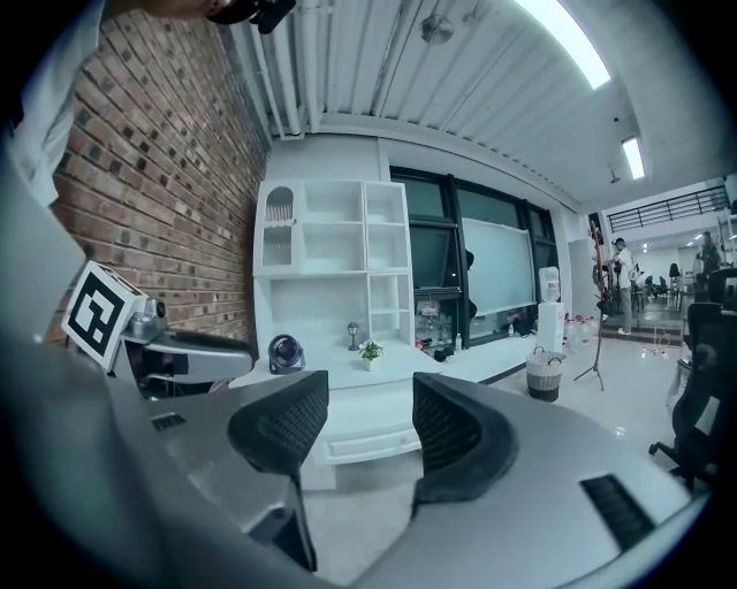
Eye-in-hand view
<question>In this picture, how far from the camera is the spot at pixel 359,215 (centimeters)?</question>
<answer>114.0 centimeters.</answer>
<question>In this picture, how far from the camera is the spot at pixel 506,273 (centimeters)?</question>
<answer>211.7 centimeters.</answer>
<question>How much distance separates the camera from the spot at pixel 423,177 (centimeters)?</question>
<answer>190.2 centimeters.</answer>
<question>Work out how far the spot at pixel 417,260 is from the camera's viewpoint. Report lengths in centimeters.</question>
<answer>191.1 centimeters.</answer>
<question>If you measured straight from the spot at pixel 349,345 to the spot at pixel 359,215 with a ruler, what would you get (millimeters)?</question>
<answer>928 millimeters.</answer>
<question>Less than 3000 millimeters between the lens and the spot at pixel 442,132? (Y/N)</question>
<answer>Y.</answer>
